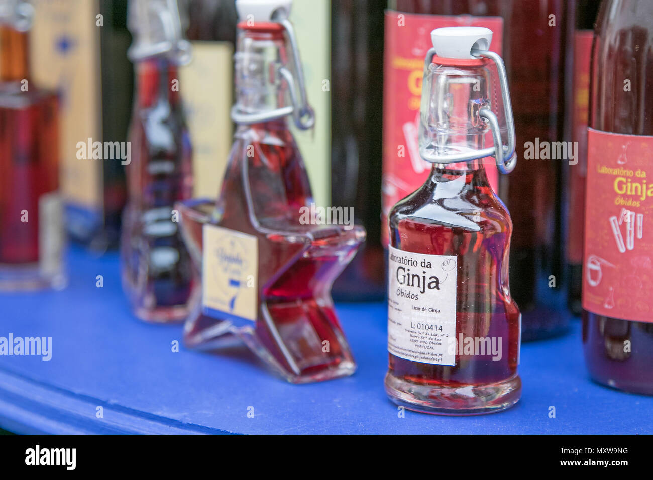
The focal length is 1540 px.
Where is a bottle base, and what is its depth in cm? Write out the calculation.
Location: (454, 395)
Opposite edges: (387, 393), (520, 397)
Size in pixels = √((520 - 387)² + (397 - 393)²) = 133 px
True size ≈ 4.5 cm
Distance = focal length · true size / size in pixels = 1540 · 4.5 / 133 = 52.1 cm
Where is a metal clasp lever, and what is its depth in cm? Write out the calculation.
Location: (492, 119)
Opposite edges: (481, 50), (501, 171)
Size in pixels = √((501 - 481)² + (171 - 50)²) = 123 px
True size ≈ 4.1 cm
Distance = focal length · true size / size in pixels = 1540 · 4.1 / 123 = 51.3 cm
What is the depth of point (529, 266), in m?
0.594
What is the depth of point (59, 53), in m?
0.788
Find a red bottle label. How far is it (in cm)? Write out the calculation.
Location: (409, 99)
Opposite edges: (383, 244), (430, 15)
Size in pixels = √((430 - 383)² + (244 - 15)²) = 234 px
True size ≈ 9.2 cm
Distance = focal length · true size / size in pixels = 1540 · 9.2 / 234 = 60.5 cm
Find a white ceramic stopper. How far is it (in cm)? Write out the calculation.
Location: (460, 41)
Opposite edges: (433, 43), (491, 38)
Size in pixels = √((491 - 433)² + (43 - 38)²) = 58 px
True size ≈ 1.9 cm
Distance = focal length · true size / size in pixels = 1540 · 1.9 / 58 = 50.4 cm
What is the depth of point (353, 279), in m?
0.661
